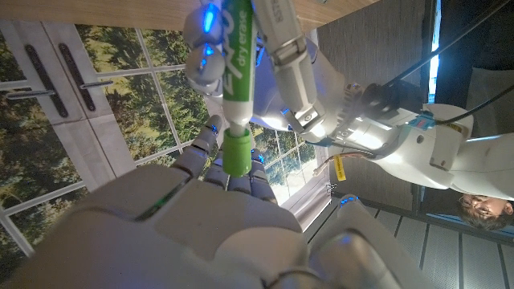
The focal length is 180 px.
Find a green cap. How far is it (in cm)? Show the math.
Position in the image: (235, 152)
Endpoints: (236, 136), (236, 176)
Apparent span = 176 − 136 = 40 px
Real span ≈ 2.2 cm
Distance = focal length × real span / apparent span = 180 × 2.2 / 40 = 9.9 cm
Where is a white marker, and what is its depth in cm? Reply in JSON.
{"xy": [237, 55], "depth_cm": 7.9}
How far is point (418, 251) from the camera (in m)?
1.501
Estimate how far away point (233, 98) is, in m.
0.086
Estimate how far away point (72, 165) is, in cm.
38.2
